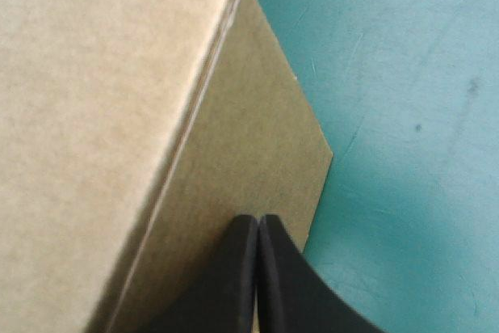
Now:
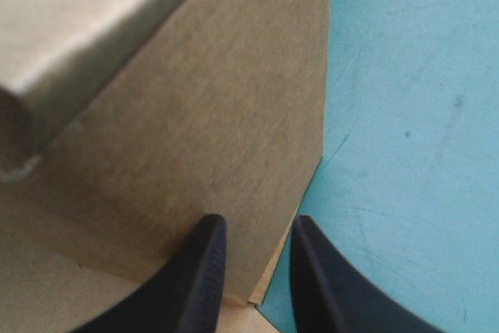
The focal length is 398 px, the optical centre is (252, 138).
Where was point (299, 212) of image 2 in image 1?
[312, 215]
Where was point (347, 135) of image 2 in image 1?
[354, 132]
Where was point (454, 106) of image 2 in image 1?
[469, 91]
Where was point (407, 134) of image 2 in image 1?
[418, 127]
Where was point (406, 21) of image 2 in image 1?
out of view
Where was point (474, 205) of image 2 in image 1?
[487, 200]
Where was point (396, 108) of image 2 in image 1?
[404, 98]
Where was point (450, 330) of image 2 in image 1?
[460, 321]
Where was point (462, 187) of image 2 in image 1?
[475, 181]
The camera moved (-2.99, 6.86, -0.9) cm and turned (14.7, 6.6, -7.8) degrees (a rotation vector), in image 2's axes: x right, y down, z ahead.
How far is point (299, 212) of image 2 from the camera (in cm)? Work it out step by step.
Same point in image 1: (312, 215)
Lens distortion: small
Without the rotation = (312, 215) rotated by (-14.7, -6.6, 7.8) degrees = (250, 333)
Disparity in y = 333 − 212 = 121 px
Pixels from centre = 333 − 138 = 195 px
Depth = (focal length × move down − pixels from centre × move ahead) ÷ disparity = (398 × 6.86 − 195 × (-0.9)) ÷ 121 = (2730.28 − (-175.5)) ÷ 121 = 2905.78 ÷ 121 = 24.0 cm
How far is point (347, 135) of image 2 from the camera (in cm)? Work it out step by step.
Same point in image 1: (354, 132)
Lens distortion: small
Without the rotation = (354, 132) rotated by (-14.7, -6.6, 7.8) degrees = (302, 246)
Disparity in y = 246 − 135 = 111 px
Pixels from centre = 246 − 138 = 108 px
Depth = (focal length × move down − pixels from centre × move ahead) ÷ disparity = (398 × 6.86 − 108 × (-0.9)) ÷ 111 = (2730.28 − (-97.2)) ÷ 111 = 2827.48 ÷ 111 = 25.5 cm
